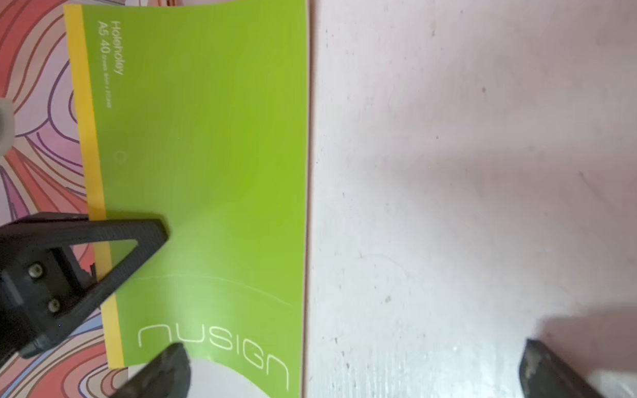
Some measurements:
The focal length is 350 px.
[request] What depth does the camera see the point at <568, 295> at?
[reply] about 8.5cm
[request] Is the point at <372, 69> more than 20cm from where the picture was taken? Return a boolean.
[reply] false
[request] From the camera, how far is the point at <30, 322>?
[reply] about 22.1cm
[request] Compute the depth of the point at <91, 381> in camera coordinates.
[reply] about 72.5cm
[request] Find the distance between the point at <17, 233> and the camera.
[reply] about 21.5cm
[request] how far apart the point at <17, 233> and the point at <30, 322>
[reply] about 4.7cm
